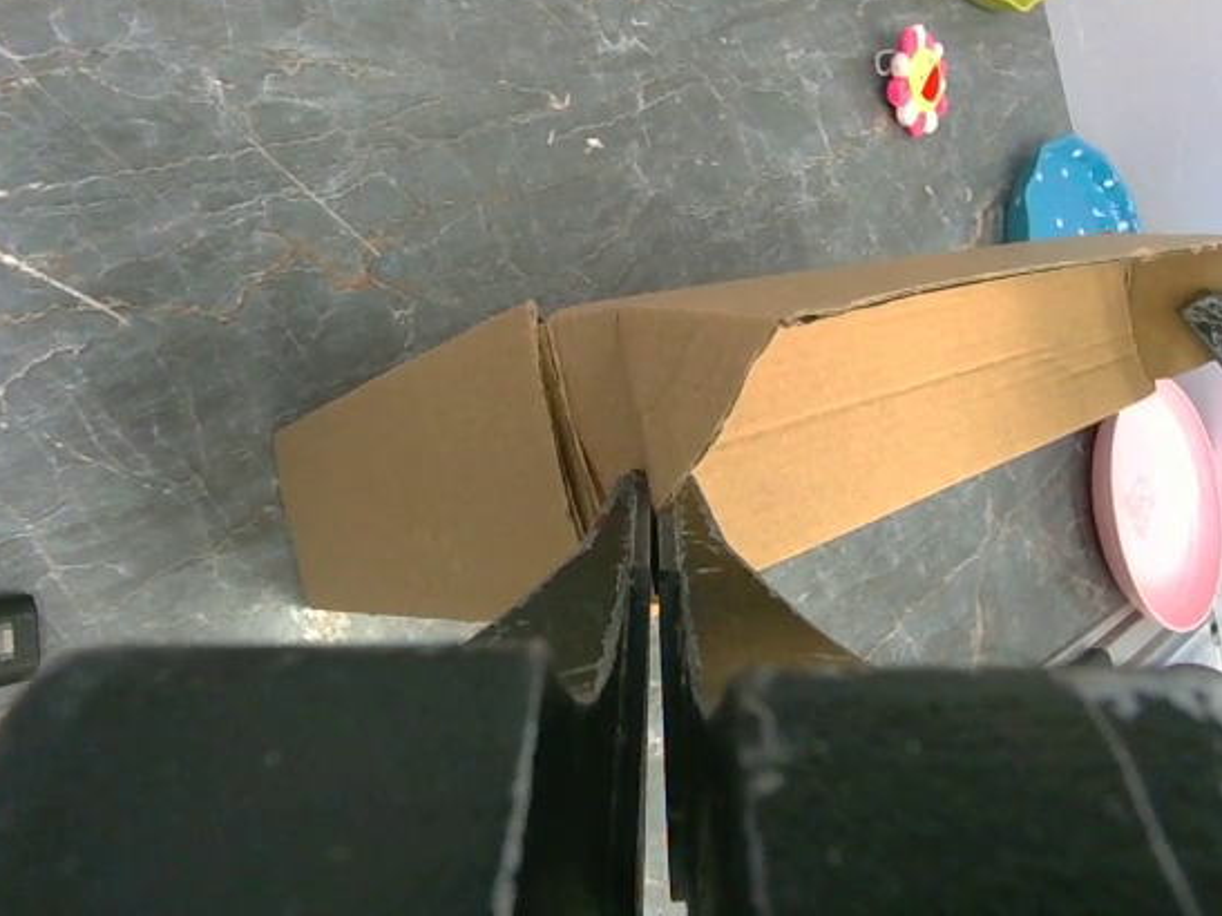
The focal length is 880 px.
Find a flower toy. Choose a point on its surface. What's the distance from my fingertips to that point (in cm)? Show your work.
Where the fingertips would meet: at (657, 492), depth ≈ 14.9 cm
Flower toy: at (914, 72), depth ≈ 54.6 cm
Ahead = object depth − fingertip depth = 54.6 − 14.9 = 39.7 cm
Right of the fingertips ≈ 15.6 cm
Down from the fingertips ≈ -21.3 cm
Total distance = √(ahead² + right² + down²) = √(39.7² + 15.6² + (-21.3)²) = 47.7 cm
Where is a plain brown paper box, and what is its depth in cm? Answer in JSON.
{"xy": [825, 396], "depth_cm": 20.2}
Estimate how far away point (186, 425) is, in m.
0.284
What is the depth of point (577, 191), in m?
0.396
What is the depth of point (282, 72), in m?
0.320
